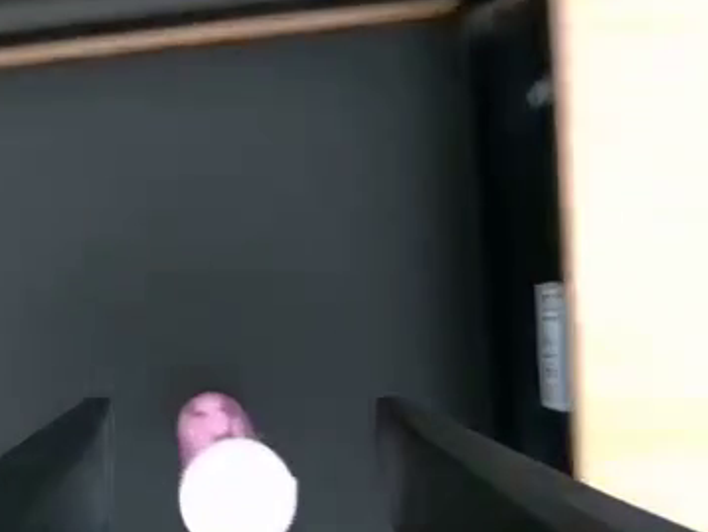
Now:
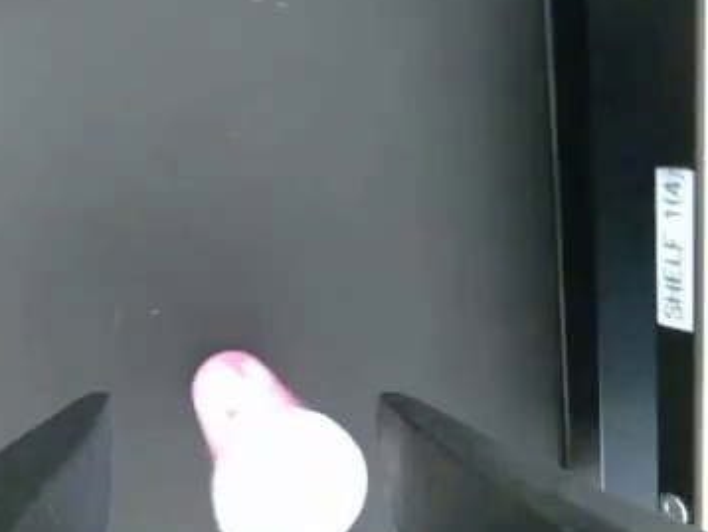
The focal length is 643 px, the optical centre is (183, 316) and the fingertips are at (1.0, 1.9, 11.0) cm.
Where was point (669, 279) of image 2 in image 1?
[548, 369]
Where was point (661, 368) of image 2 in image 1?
[546, 441]
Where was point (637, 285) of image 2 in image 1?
[530, 373]
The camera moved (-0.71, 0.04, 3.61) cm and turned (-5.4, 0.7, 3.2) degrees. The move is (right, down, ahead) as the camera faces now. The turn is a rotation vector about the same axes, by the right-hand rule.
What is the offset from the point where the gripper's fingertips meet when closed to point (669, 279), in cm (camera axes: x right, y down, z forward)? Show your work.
In image 1: (548, 369)
Lens distortion: small
With the camera's turn undone = (548, 369) rotated by (5.4, -0.7, -3.2) degrees = (538, 288)
Shift in x = 538 - 669 = -131 px
Pixels from centre = 538 - 183 = 355 px
Depth = (focal length × move right - pixels from centre × move ahead) / shift = (643 × (-0.71) - 355 × 3.61) / (-131) = (-456.53 - 1281.55) / (-131) = -1738.08 / (-131) = 13.3 cm
Right of the camera ≈ 10.2 cm
Down from the camera ≈ -0.8 cm
From the fingertips = (right, down, depth) - fingertips = (10.2, -0.8, 13.3) - (1.0, 1.9, 11.0) = (9.2, -2.7, 2.3) cm
Would closing now pinch that exact spot? no
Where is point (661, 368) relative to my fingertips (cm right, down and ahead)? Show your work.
In image 1: (546, 441)
Lens distortion: small
With the camera's turn undone = (546, 441) rotated by (5.4, -0.7, -3.2) degrees = (536, 359)
Shift in x = 536 - 661 = -125 px
Pixels from centre = 536 - 183 = 353 px
Depth = (focal length × move right - pixels from centre × move ahead) / shift = (643 × (-0.71) - 353 × 3.61) / (-125) = (-456.53 - 1274.33) / (-125) = -1730.86 / (-125) = 13.8 cm
Right of the camera = (x - centre x) × depth / focal length = (661 - 183) × 13.8 / 643 = 10.3 cm
Down from the camera = (y - centre y) × depth / focal length = (368 - 316) × 13.8 / 643 = 1.1 cm
From the fingertips = (right, down, depth) - fingertips = (10.3, 1.1, 13.8) - (1.0, 1.9, 11.0) = (9.3, -0.8, 2.8) cm
Would closing now pinch that exact spot? no
